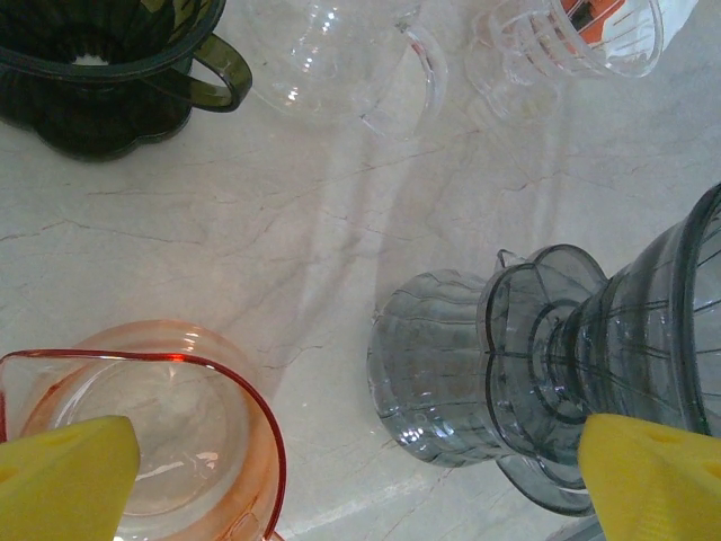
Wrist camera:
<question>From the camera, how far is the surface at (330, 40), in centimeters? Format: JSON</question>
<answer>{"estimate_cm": 27.9}</answer>
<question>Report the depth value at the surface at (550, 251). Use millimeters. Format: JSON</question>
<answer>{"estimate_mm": 186}</answer>
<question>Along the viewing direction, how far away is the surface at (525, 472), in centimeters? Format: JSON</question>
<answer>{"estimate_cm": 24.2}</answer>
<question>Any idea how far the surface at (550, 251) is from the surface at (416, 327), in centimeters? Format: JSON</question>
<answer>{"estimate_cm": 7.1}</answer>
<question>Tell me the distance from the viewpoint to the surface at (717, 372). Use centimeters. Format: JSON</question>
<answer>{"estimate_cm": 16.1}</answer>
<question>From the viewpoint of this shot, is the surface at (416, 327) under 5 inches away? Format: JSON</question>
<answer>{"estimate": false}</answer>
